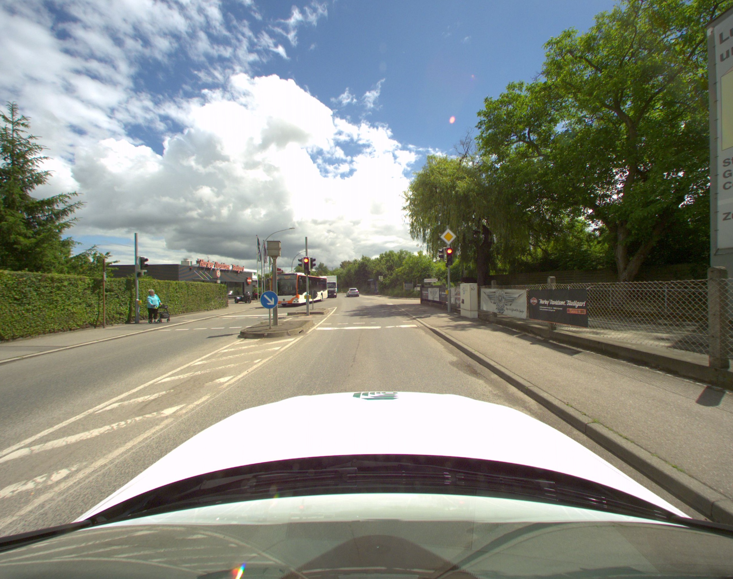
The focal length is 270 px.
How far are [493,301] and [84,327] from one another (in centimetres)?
1550

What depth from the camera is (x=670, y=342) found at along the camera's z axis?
206 inches

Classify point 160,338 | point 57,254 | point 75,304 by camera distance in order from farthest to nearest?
point 57,254 > point 75,304 > point 160,338

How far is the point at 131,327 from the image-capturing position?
11944 millimetres

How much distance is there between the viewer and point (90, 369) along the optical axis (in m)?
5.56

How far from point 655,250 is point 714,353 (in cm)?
1450

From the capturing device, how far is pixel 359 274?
2644 inches

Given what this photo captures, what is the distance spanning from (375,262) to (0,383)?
6061 cm

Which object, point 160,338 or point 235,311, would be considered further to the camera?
point 235,311

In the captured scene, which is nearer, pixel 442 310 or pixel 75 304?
pixel 75 304

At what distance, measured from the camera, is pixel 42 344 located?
828 centimetres

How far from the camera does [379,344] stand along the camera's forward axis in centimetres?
721

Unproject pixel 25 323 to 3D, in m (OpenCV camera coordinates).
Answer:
(-10.99, 1.13, 8.71)

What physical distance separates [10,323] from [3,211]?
5.76 m

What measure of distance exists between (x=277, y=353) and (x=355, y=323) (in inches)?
206

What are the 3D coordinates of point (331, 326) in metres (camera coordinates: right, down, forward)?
(-1.56, 1.51, 10.71)

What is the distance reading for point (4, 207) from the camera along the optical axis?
35.6 feet

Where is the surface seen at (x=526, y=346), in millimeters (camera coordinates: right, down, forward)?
(3342, 1251, 5899)

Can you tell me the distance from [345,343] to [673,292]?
16.7m

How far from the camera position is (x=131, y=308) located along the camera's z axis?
12960mm

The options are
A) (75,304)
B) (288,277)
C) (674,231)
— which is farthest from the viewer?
(288,277)

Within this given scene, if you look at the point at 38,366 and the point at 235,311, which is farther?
the point at 235,311

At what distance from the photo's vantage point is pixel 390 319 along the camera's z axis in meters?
12.8
